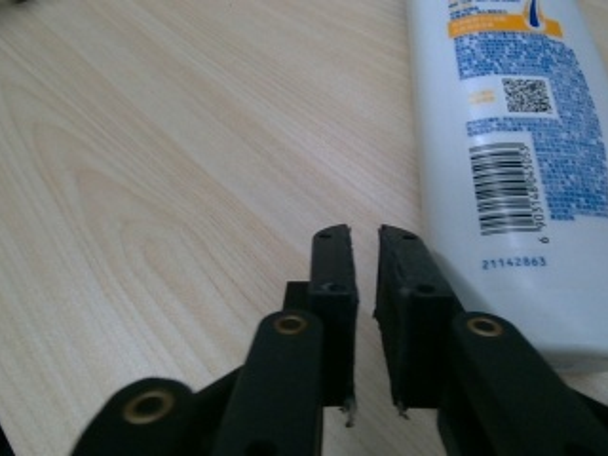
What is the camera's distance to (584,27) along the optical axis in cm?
13.1

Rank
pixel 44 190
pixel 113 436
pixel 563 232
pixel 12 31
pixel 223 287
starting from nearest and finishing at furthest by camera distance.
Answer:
pixel 113 436
pixel 563 232
pixel 223 287
pixel 44 190
pixel 12 31

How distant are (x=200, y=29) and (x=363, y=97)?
0.10m

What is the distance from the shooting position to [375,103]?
0.544 feet

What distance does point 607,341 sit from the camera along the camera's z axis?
8.9cm

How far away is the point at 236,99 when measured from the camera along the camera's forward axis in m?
0.18

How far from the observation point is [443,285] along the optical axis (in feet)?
0.24

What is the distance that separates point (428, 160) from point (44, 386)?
14.6cm

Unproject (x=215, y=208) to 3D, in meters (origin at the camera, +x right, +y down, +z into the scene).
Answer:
(-0.033, -0.008, 0.159)

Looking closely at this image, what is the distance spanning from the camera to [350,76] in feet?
0.57

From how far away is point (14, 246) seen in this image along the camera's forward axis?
17.0 cm

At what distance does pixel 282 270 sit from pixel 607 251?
0.09m

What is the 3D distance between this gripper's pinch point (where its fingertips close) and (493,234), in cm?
3.5

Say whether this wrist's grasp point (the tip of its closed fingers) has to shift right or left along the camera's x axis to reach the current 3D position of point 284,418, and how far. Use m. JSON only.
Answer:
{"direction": "left", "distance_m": 0.016}

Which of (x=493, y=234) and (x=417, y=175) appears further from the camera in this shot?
(x=417, y=175)

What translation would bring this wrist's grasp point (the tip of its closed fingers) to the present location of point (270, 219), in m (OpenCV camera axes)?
(-0.026, -0.010, 0.040)

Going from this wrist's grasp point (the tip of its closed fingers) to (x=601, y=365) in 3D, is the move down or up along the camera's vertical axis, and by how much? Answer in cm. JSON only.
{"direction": "down", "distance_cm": 2.3}

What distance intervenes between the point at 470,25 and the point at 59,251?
0.17 metres

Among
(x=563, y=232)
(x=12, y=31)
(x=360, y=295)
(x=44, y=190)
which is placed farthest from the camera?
(x=12, y=31)

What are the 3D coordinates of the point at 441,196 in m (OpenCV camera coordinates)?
(0.039, -0.009, 0.114)

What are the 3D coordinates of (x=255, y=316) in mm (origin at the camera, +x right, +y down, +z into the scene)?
(-16, 29, 138)

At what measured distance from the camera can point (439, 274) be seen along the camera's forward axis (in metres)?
0.08

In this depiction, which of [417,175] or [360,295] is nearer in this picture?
[360,295]

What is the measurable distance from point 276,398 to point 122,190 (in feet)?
0.47

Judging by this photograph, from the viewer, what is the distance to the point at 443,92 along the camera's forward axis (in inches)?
4.80

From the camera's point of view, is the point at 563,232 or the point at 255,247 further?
the point at 255,247

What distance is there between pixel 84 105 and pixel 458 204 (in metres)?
0.18
